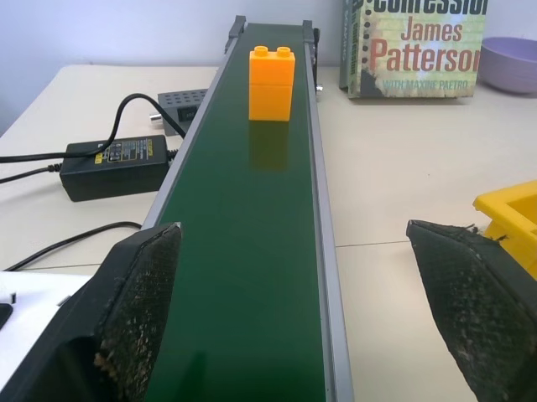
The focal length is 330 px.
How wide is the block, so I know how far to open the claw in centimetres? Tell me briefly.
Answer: Something like 3.2 cm.
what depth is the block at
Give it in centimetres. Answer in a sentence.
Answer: The camera is 23.6 cm from the block.
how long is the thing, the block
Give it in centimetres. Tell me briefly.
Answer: 5.0 cm.
